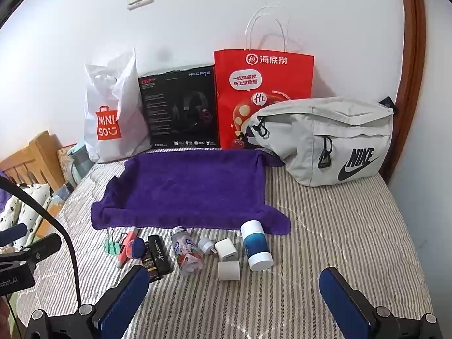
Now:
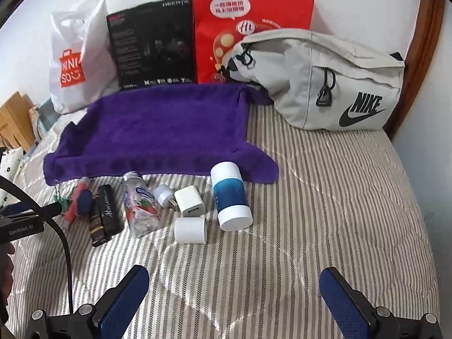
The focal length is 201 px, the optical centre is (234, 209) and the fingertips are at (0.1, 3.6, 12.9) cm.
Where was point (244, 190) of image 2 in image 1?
[266, 240]
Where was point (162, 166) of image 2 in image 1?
[201, 222]
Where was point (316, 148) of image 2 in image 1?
[320, 202]
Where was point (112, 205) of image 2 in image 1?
[162, 251]
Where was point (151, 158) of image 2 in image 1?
[191, 216]
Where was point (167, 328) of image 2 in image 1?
out of view
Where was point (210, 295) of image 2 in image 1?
[244, 316]
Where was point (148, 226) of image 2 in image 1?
[195, 268]
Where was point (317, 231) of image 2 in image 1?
[321, 268]
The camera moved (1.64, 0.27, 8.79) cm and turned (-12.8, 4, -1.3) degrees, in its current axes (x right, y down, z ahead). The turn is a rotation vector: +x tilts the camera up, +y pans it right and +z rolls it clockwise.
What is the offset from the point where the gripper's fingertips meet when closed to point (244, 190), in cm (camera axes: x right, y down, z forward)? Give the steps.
Same point in image 1: (266, 240)
Lens distortion: small
Without the rotation = (266, 240) rotated by (12.8, -4, 1.3) degrees = (251, 195)
Shift in x = 251 - 244 = 7 px, too small to triangulate
Depth by eye ≈ 22.5 cm
Right of the camera = (x - centre x) · depth / focal length = (244 - 234) · 22.5 / 201 = 1.1 cm
Down from the camera = (y - centre y) · depth / focal length = (190 - 209) · 22.5 / 201 = -2.1 cm
From the fingertips = (right, down, depth) - fingertips = (1.1, -2.1, 22.5) - (0.1, 3.6, 12.9) = (1.0, -5.7, 9.6) cm
Between the fingers? no
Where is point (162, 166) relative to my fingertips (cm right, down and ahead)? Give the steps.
Same point in image 1: (201, 222)
Lens distortion: too large to triangulate
Depth by eye ≈ 25.1 cm
Right of the camera ≈ -9.6 cm
Down from the camera ≈ -5.7 cm
From the fingertips = (right, down, depth) - fingertips = (-9.6, -5.7, 25.1) - (0.1, 3.6, 12.9) = (-9.7, -9.3, 12.2) cm
Between the fingers? no
